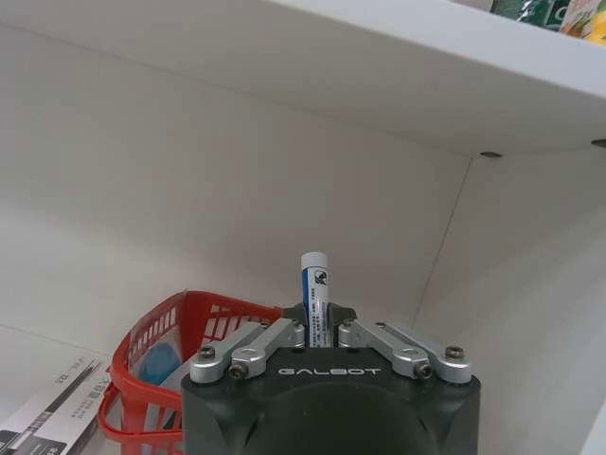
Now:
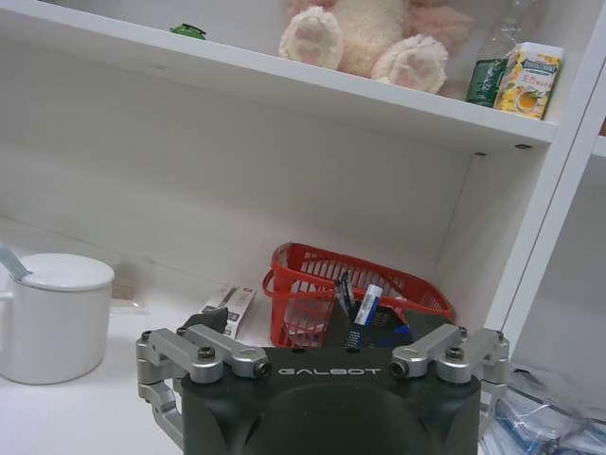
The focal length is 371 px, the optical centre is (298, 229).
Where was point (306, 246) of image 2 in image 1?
[211, 296]
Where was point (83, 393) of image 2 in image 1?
out of view
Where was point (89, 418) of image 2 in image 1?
out of view
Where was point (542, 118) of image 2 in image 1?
out of view
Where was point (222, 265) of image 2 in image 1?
[85, 321]
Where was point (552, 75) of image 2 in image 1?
out of view
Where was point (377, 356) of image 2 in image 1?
on the gripper
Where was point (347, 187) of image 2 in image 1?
[278, 201]
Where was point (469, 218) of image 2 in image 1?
[473, 262]
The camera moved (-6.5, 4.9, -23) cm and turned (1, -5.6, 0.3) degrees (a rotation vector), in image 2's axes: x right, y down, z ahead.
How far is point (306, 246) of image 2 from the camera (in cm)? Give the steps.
Match in image 1: (211, 296)
Lens distortion: small
With the camera's turn undone = (211, 296) rotated by (-1, 5.6, -0.3) degrees = (249, 302)
Disparity in x = 249 - 306 = -57 px
Pixels from centre = 249 - 298 = -49 px
Depth = (focal length * move right - pixels from centre * move ahead) / disparity = (371 * (-6.5) - (-49) * (-23)) / (-57) = (-2411.5 - 1127) / (-57) = -3538.5 / (-57) = 62.1 cm
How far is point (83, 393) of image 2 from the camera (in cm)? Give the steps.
Match in image 1: out of view, so can't triangulate
Depth by eye ~ 33.0 cm
